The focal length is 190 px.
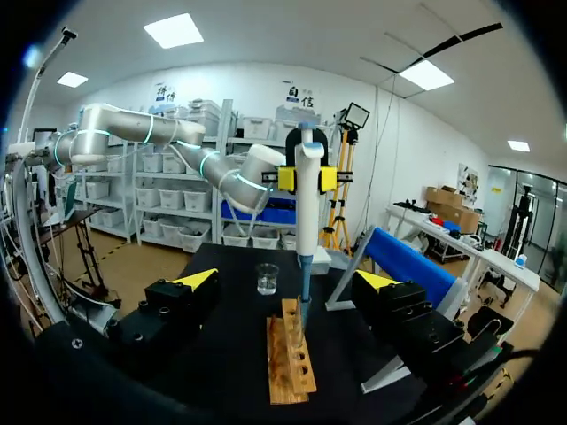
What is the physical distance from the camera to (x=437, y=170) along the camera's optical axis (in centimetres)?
267.8

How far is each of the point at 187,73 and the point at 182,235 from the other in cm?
228.3

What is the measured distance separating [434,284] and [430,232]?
1.853 m

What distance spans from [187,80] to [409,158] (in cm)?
368.8

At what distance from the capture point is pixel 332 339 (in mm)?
364

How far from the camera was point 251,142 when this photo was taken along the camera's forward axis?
176.8cm

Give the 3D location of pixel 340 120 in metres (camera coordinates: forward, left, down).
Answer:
(1.585, -0.502, -0.816)

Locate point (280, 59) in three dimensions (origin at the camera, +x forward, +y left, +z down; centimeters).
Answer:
(194.8, 9.5, -199.0)

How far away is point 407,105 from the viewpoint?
7.725 feet

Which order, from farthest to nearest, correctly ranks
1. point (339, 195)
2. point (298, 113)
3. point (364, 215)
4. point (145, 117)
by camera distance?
point (364, 215) > point (339, 195) > point (298, 113) > point (145, 117)

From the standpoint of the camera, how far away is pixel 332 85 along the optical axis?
2196mm

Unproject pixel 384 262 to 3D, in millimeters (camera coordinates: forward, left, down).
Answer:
(347, -207, 118)

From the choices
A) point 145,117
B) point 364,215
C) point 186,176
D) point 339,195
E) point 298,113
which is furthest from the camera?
point 364,215

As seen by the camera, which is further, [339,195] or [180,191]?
[339,195]

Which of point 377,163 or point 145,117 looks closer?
point 145,117

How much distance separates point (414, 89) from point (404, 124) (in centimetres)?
65.1

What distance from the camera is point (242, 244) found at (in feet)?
6.498

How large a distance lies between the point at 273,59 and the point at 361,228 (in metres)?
2.797

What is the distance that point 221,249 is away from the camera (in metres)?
0.777

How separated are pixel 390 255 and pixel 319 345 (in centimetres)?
26.4

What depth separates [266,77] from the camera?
2.090 meters

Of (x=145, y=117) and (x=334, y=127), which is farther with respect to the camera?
(x=334, y=127)

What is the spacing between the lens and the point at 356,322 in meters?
0.422
